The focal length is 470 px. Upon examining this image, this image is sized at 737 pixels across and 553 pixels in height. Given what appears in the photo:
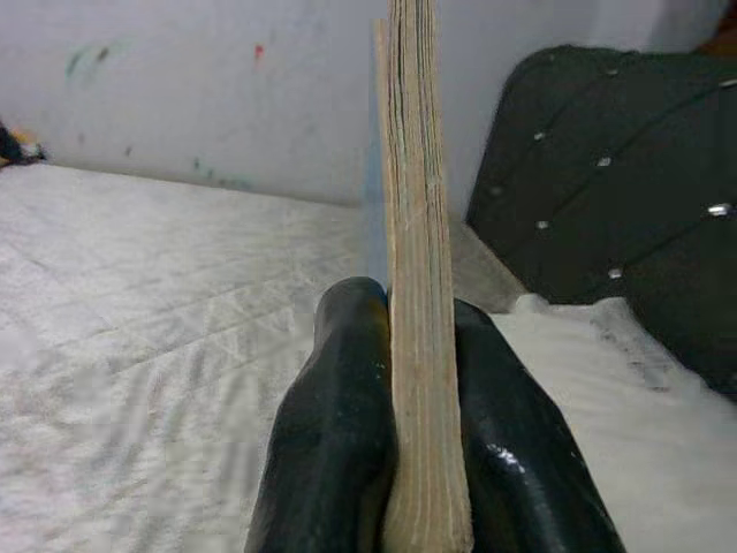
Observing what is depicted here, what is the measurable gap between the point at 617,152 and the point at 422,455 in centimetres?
100.1

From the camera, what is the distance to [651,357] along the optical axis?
64.6 cm

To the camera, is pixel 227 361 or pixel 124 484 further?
pixel 227 361

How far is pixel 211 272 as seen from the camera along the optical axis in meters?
0.95

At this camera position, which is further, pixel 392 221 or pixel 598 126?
pixel 598 126

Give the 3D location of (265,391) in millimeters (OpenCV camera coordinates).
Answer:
(-156, 170, 682)

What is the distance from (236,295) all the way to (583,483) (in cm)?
88.1

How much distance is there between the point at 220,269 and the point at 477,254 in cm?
70.3

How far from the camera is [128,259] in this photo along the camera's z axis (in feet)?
3.04

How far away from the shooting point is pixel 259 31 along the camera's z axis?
1240 millimetres

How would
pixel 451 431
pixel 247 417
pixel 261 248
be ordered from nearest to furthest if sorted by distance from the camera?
1. pixel 451 431
2. pixel 247 417
3. pixel 261 248

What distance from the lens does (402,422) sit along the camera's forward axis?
0.206ft

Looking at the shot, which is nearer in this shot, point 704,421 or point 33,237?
point 704,421

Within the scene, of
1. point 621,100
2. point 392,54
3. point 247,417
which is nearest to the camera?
point 392,54

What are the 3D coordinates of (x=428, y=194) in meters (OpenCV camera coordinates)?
(0.010, -0.014, 0.082)

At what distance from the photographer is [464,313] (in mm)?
82

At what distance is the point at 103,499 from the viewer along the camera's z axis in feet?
1.61

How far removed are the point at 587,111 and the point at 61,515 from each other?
110.9 centimetres

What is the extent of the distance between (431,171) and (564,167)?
1080 mm

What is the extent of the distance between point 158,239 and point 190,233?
80 mm

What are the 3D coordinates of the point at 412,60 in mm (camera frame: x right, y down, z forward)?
(8, -44, 96)

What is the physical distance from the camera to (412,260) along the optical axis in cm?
7.5

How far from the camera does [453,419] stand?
2.50 inches
